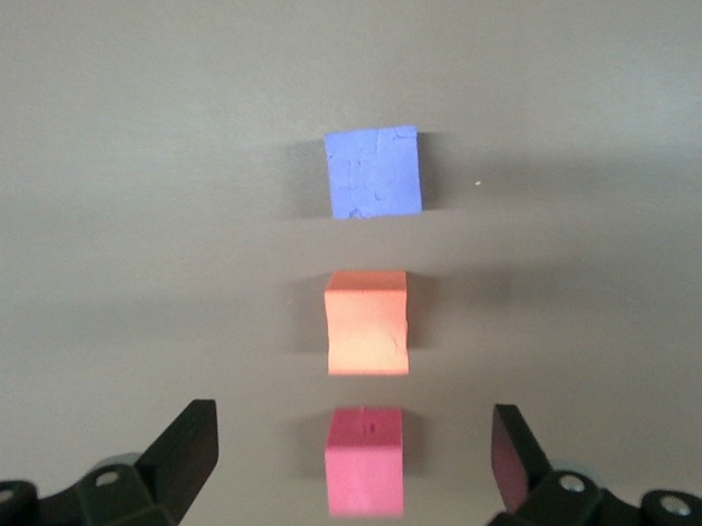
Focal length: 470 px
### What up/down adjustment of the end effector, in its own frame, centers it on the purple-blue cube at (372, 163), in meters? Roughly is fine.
up 0.11

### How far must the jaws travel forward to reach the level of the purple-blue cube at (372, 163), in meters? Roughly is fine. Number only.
0.16

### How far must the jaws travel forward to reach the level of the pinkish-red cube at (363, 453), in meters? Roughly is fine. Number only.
0.19

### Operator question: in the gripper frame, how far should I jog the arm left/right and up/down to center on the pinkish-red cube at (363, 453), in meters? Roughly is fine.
left 0.01, down 0.11

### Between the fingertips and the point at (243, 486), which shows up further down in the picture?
the point at (243, 486)

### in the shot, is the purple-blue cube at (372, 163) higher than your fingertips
yes

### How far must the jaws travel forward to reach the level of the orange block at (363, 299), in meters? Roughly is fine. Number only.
0.18

